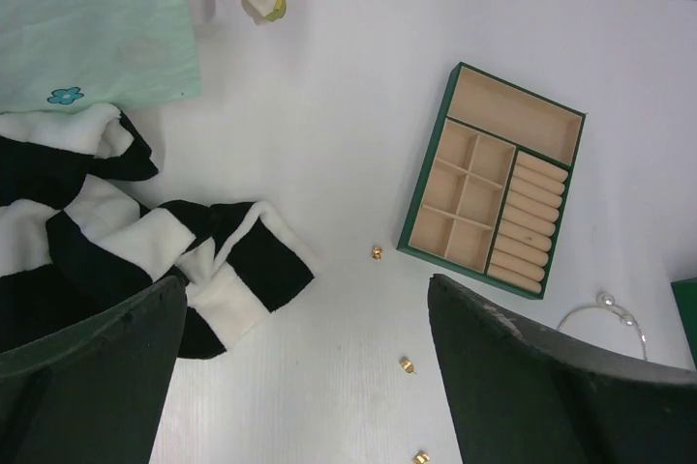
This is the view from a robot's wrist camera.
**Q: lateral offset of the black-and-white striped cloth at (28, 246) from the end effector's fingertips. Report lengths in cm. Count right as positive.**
-20.5

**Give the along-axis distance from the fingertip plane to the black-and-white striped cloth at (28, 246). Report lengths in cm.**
10.8

